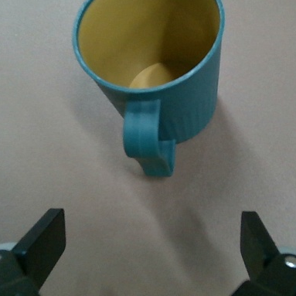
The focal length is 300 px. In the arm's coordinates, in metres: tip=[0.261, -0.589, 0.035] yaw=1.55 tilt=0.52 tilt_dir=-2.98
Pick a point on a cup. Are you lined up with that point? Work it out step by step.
Cup: at (154, 64)
Going straight down, the gripper lands at: (164, 231)
Error right in the image ≈ -0.007 m
Error up in the image ≈ 0.131 m
Image right, in the arm's axes = (cos(yaw), sin(yaw)) = (cos(1.55), sin(1.55)) = (0.021, 1.000)
Image up, in the arm's axes = (-sin(yaw), cos(yaw)) = (-1.000, 0.021)
Move = error right * image right + error up * image up = -0.007 * (0.021, 1.000) + 0.131 * (-1.000, 0.021) = (-0.131, -0.004) m
New position = tip + move = (0.261, -0.589) + (-0.131, -0.004) = (0.130, -0.593) m
Length of the move = sqrt((-0.131)^2 + (-0.004)^2) = 0.131 m
Lined up (within 0.02 m)? 0.131 >= 0.02, so no
